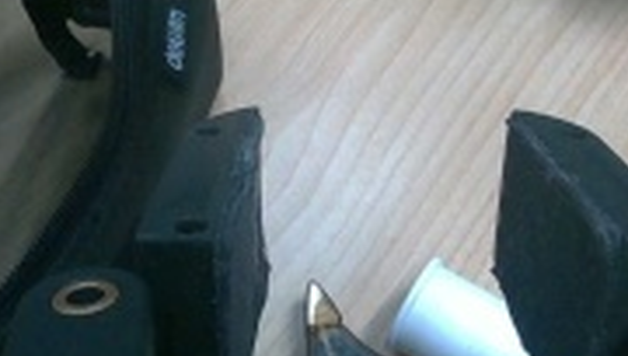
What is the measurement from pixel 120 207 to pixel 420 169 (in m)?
0.118

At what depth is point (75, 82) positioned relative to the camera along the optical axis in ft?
0.849

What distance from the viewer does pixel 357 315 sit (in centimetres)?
21.0

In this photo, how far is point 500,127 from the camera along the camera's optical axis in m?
0.247

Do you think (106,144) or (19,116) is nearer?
(106,144)

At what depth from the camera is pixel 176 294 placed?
0.255 feet

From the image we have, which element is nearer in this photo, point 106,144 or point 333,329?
point 106,144

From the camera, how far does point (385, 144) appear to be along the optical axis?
243mm

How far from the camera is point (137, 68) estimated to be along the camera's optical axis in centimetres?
16.1

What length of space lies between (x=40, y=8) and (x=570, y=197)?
198 millimetres

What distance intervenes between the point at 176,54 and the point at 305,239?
73 mm

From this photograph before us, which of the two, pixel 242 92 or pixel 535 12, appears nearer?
pixel 242 92

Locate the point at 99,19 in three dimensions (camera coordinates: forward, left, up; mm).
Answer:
(240, 69, 51)

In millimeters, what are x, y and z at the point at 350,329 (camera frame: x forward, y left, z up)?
(208, -10, -41)

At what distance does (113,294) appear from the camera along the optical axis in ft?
0.241

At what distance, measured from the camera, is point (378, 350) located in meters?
0.204

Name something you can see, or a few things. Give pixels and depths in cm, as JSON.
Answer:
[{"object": "white tube", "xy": [490, 350], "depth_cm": 18.3}]

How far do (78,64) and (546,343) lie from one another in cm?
20.8
